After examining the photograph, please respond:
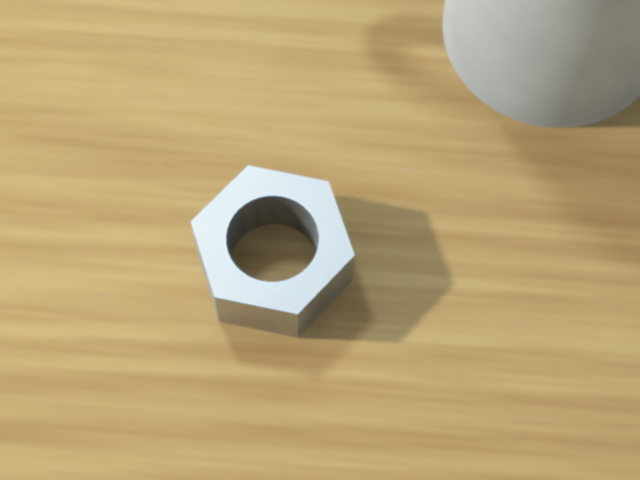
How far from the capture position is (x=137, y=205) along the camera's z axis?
412 millimetres

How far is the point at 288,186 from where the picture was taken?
392 millimetres

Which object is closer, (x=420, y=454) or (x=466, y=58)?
(x=420, y=454)

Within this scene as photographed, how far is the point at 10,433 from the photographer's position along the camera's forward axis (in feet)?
1.270

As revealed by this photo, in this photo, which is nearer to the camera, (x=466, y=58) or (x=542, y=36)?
(x=542, y=36)

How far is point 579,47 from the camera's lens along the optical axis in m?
0.378

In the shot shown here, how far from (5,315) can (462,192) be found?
132mm

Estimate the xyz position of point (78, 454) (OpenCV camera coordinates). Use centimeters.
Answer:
(-6.4, 5.7, 38.5)

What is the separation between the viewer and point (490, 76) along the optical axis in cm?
41.0

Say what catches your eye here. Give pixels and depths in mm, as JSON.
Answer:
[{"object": "nut", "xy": [272, 207], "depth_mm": 398}]

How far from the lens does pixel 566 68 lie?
38.9 centimetres

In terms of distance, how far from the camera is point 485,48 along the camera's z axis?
400mm

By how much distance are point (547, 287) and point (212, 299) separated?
3.64 inches

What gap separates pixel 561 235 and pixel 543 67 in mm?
49

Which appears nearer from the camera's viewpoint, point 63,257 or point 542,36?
point 542,36

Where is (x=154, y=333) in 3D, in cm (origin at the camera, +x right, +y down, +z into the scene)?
(-4.5, 2.5, 39.8)

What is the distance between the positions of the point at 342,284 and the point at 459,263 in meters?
0.034

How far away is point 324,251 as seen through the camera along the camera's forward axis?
1.263 feet
